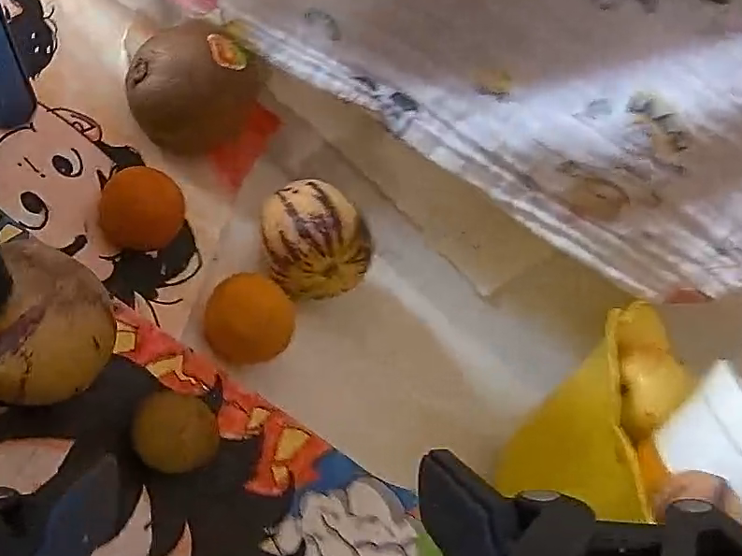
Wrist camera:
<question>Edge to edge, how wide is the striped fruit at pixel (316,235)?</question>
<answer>4.4 centimeters</answer>
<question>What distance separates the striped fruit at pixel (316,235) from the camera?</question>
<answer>28.6 centimeters</answer>
